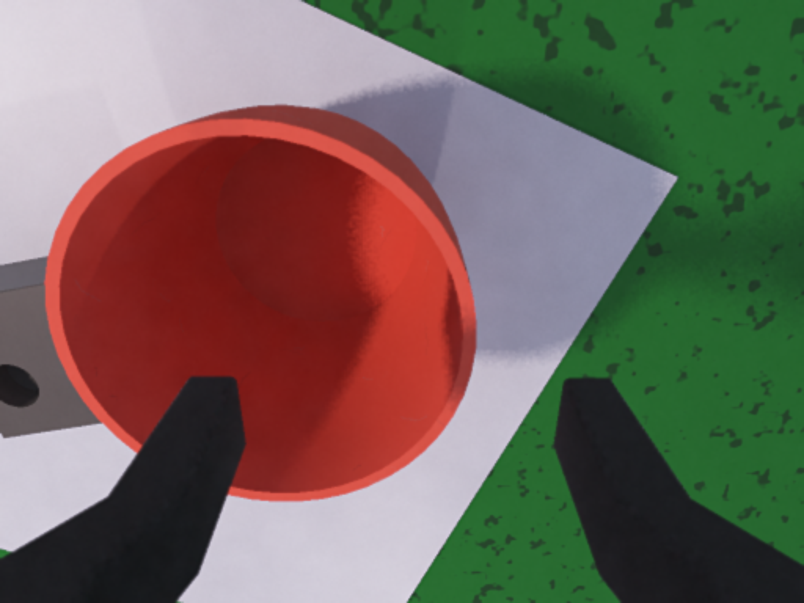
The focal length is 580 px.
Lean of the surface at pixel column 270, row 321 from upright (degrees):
18
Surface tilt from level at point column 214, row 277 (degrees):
73
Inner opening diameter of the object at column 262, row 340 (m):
0.092
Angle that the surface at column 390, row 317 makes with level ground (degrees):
74
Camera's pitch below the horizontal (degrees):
65
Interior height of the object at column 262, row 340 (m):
0.077
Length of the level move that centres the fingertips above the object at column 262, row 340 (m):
0.032
